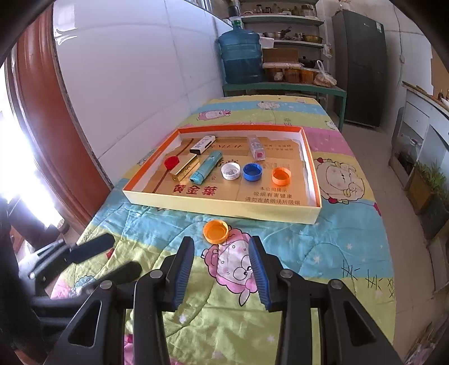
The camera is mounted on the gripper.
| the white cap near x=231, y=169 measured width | 3.1 centimetres. |
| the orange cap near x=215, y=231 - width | 3.2 centimetres. |
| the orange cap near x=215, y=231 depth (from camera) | 21.2 centimetres. |
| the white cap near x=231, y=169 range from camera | 28.4 centimetres. |
